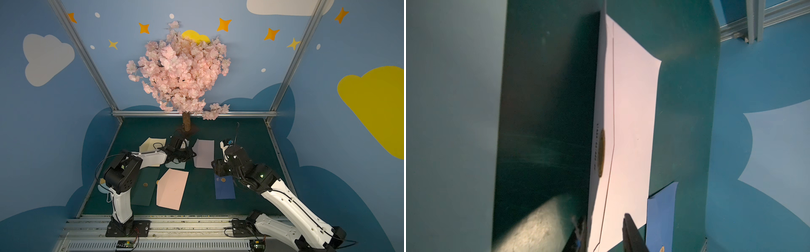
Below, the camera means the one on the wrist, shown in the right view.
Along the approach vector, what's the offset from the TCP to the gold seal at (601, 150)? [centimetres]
4.8

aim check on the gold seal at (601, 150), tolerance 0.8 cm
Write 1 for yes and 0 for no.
0

